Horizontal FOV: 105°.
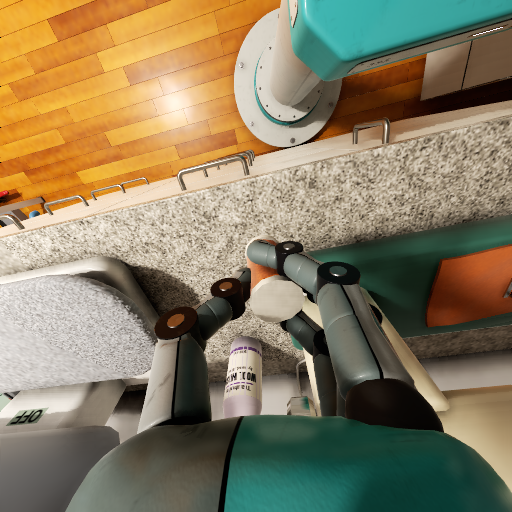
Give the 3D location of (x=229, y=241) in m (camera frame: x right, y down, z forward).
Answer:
(-0.045, -0.025, 0.337)

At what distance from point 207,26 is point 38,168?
3.800 feet

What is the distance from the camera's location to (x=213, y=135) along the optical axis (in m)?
1.013

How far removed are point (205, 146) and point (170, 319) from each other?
115.4cm

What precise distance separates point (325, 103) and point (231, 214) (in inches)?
37.06

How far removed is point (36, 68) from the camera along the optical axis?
2.939ft

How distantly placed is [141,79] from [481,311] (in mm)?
1407

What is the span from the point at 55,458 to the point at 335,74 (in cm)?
59.8

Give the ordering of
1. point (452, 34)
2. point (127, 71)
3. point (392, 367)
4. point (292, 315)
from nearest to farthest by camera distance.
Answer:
point (392, 367)
point (292, 315)
point (452, 34)
point (127, 71)

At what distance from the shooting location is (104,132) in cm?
101.4

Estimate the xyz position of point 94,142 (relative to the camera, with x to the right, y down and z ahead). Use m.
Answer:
(-0.854, -0.600, 1.037)

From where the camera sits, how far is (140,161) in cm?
107.9

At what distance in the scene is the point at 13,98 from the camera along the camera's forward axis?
0.951 metres

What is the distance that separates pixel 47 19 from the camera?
81.9cm

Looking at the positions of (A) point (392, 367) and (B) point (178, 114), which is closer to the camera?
(A) point (392, 367)

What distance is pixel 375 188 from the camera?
11.43 inches

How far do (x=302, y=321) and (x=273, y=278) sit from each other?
30 millimetres

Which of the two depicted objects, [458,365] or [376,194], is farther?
[458,365]

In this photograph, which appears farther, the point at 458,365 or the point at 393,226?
the point at 458,365

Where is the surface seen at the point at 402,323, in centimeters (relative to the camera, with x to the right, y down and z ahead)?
(25.6, 11.8, 34.3)

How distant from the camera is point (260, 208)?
1.009 feet

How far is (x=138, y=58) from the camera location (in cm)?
87.4

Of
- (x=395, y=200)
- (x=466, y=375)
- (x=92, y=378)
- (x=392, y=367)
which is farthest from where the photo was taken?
(x=466, y=375)
